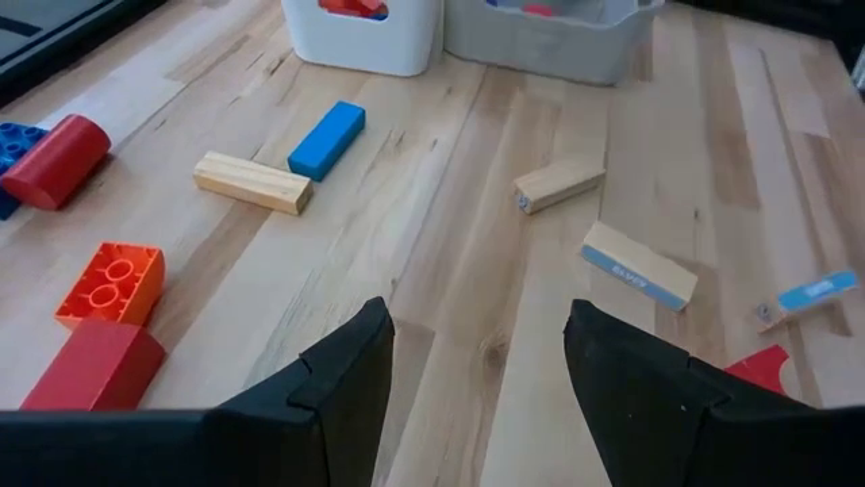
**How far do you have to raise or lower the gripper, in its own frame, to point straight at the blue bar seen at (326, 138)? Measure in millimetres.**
up: 21 millimetres

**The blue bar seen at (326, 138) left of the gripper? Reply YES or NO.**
YES

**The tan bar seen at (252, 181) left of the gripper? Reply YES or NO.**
YES

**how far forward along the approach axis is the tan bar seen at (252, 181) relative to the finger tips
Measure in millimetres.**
192 millimetres

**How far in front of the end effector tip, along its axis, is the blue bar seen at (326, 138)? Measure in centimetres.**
23.5 centimetres

